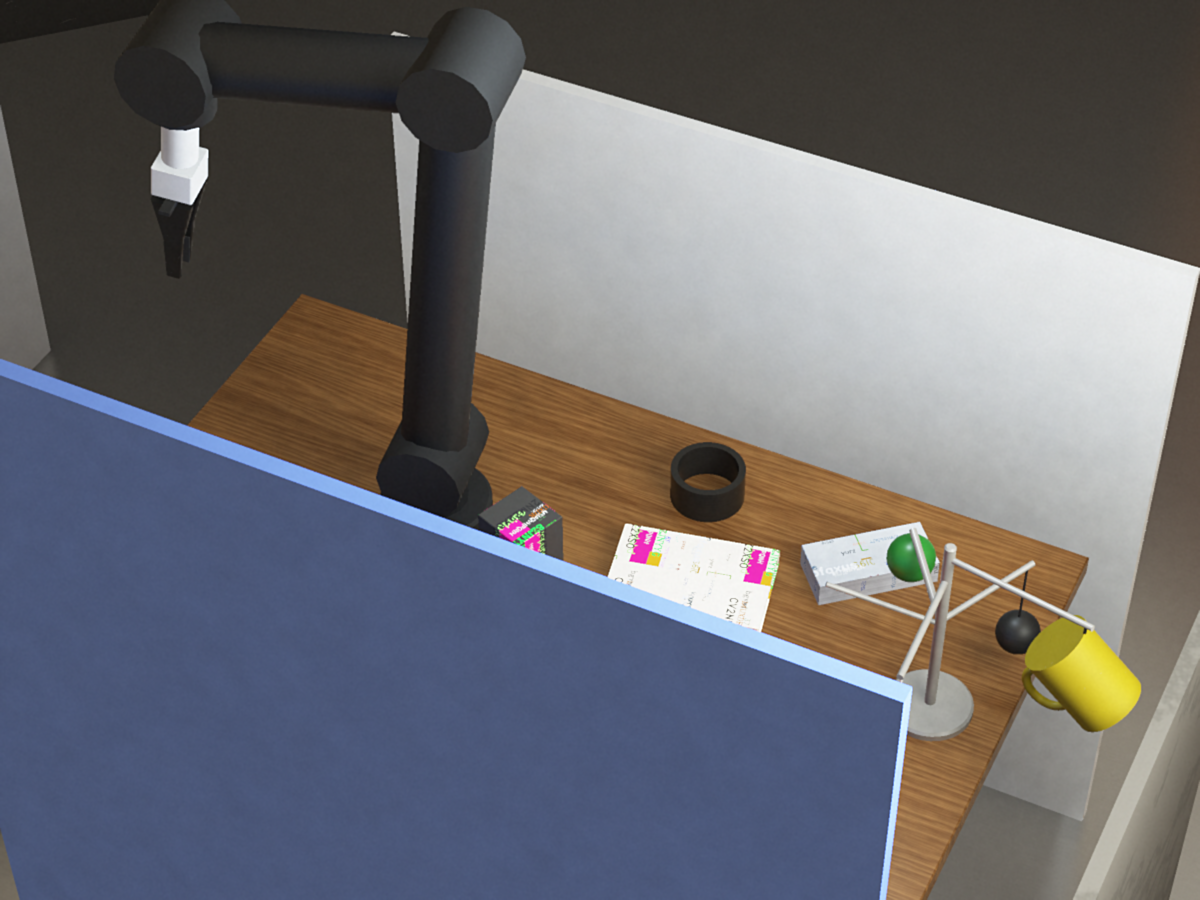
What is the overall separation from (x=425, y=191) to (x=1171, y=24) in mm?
3012

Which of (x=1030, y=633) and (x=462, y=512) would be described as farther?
(x=462, y=512)

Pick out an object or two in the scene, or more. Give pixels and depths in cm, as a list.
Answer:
- mug [1080, 676]: 270.2 cm

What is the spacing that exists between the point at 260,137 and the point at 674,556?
2.28m

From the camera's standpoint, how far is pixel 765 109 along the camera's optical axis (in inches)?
204.17

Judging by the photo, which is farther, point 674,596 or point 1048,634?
point 674,596

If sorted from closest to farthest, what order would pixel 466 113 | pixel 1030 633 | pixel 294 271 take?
1. pixel 466 113
2. pixel 1030 633
3. pixel 294 271

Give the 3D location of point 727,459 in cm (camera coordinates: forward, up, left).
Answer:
(321.3, -1.2, -15.9)

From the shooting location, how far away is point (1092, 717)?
2.73 m

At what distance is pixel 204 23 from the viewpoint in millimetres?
2767

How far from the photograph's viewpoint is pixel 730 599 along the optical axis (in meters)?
3.06

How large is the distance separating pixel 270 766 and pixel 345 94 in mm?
736

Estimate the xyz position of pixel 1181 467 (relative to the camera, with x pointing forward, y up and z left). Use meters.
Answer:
(4.454, -0.030, -1.005)

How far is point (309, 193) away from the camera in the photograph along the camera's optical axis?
16.399ft

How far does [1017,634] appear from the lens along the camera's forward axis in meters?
2.94

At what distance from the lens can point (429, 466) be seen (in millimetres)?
3051

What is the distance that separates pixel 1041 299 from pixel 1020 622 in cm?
52.5

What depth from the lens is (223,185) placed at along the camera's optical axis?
501.7 centimetres
